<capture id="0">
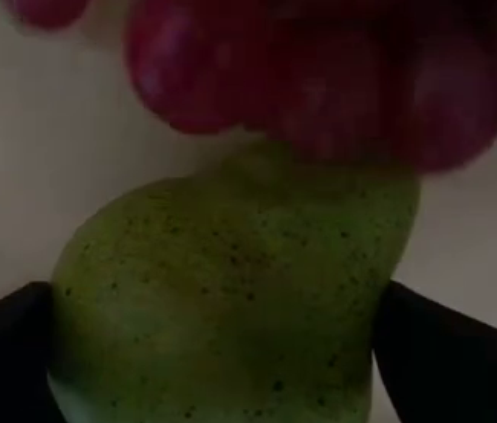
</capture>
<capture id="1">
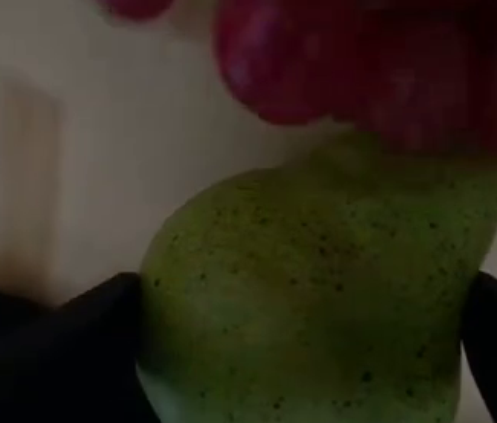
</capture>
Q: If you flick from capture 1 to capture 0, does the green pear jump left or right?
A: left
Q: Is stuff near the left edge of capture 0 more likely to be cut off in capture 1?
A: no
